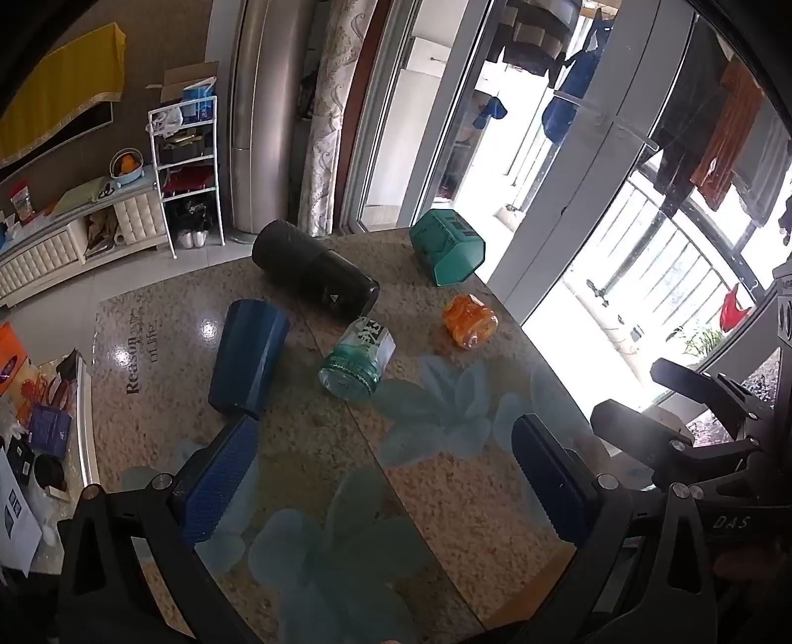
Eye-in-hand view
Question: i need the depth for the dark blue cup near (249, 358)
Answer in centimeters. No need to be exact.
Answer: 28 centimeters

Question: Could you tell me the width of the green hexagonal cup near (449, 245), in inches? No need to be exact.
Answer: 5 inches

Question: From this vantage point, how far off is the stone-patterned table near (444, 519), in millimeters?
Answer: 279 millimeters

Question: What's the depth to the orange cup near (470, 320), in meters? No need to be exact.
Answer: 0.39 meters

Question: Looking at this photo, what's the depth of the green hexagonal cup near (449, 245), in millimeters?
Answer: 435 millimeters

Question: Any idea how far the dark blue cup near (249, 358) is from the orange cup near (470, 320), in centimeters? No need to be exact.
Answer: 27 centimeters

